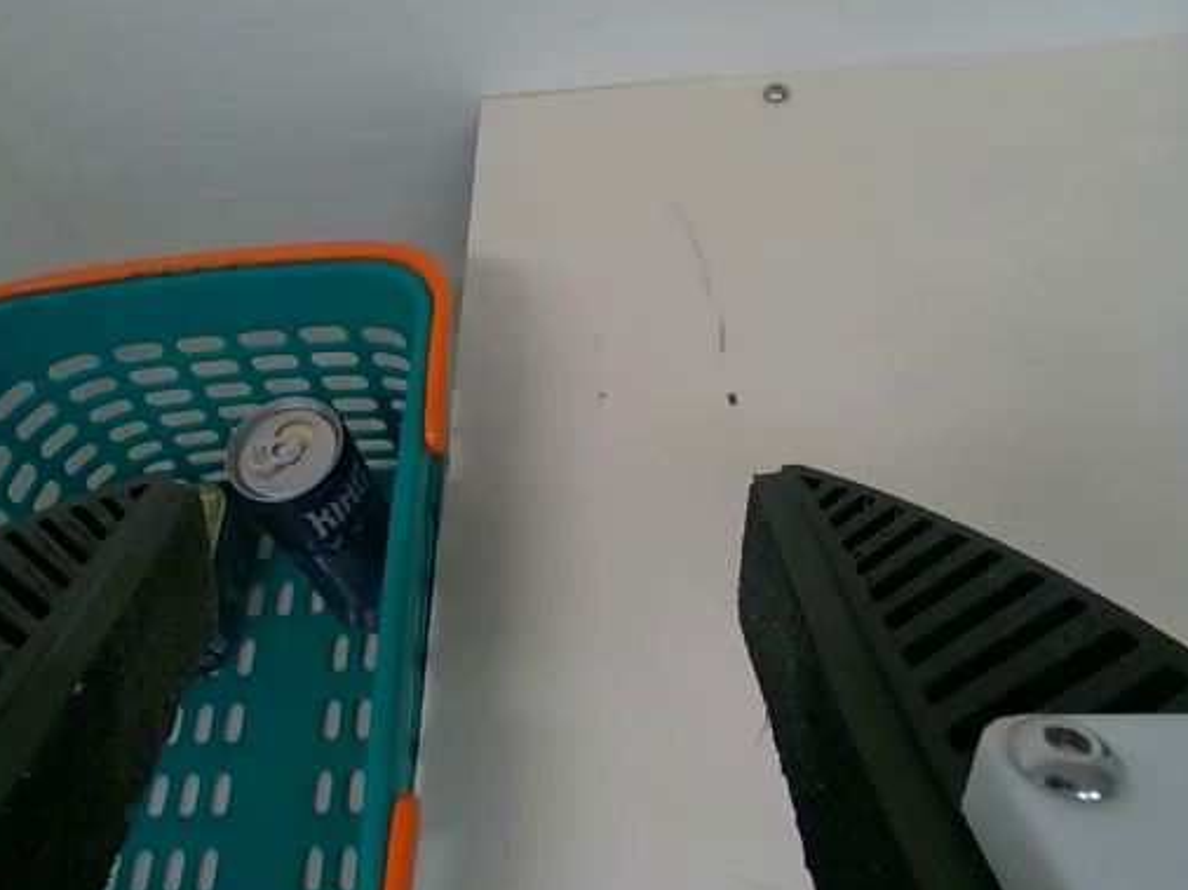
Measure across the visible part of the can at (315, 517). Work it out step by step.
Actual size ~ 5.4 cm
Opposite edges: (279, 547), (369, 475)
Size in the image = sqrt((369 - 279)**2 + (547 - 475)**2) = 115 px
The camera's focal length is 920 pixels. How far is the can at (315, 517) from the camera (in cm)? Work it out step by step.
Depth = focal length * actual size / size in the image = 920 * 5.4 / 115 = 43.2 cm
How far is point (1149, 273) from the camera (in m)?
0.414
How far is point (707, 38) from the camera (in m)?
0.507
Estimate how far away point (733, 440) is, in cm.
39.8
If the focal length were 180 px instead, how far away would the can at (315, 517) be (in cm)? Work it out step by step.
Depth = focal length * actual size / size in the image = 180 * 5.4 / 115 = 8.5 cm
